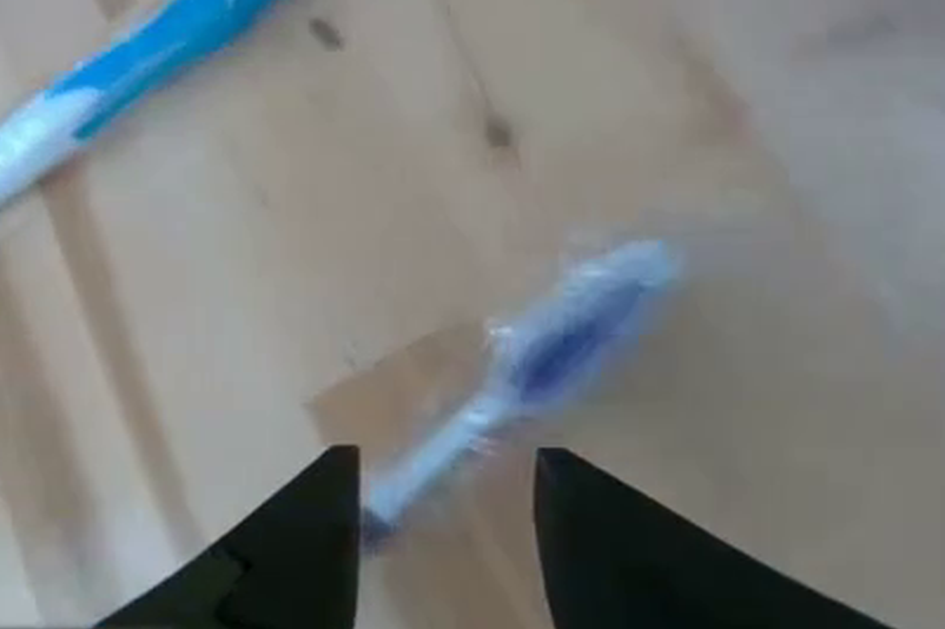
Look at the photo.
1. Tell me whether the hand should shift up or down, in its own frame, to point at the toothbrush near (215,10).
up
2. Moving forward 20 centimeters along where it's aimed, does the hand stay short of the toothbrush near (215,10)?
no
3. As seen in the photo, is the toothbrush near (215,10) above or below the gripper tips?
above
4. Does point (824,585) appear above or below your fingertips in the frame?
below
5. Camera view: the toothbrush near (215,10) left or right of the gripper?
left
